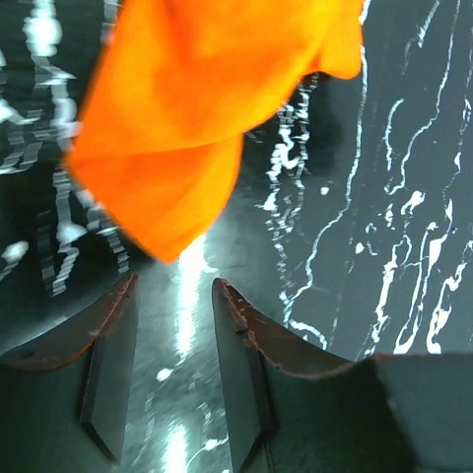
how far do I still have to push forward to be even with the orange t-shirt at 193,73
It's 50 mm.
